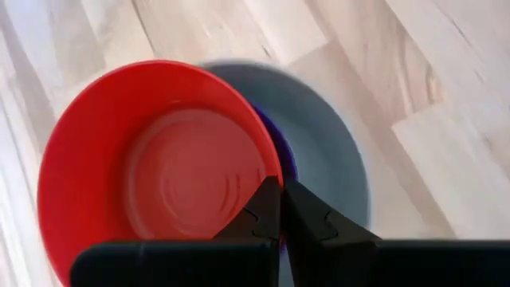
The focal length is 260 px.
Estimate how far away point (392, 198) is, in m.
0.18
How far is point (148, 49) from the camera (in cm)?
22.4
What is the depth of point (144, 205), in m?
0.16
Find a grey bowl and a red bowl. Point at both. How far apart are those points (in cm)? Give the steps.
Grey bowl: pixel (312, 127), depth ≈ 19.0 cm
Red bowl: pixel (160, 159), depth ≈ 15.6 cm
Gap across the image ≈ 10.2 cm
Depth gap = 19.0 − 15.6 = 3.4 cm
Total distance = √(gap across the image² + depth gap²) = √(10.2² + 3.4²) = 10.8 cm
